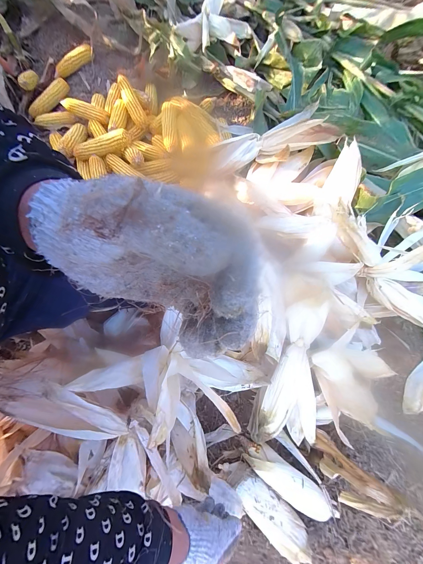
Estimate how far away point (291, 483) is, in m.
0.491
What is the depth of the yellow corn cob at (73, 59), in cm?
99.1
